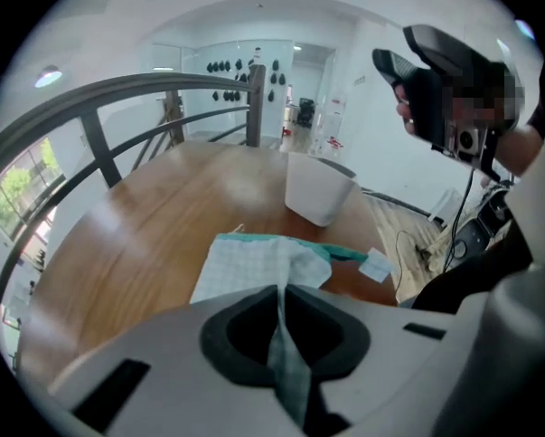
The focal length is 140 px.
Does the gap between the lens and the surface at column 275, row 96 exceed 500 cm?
No
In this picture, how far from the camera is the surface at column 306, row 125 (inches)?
Its depth is about 164.8 in.
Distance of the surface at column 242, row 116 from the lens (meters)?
It's about 3.023 m away.
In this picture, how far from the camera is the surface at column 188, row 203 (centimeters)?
I'd estimate 21.5 cm.
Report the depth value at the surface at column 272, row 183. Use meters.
The surface at column 272, row 183 sits about 0.279 m away.
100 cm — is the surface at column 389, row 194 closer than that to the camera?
No
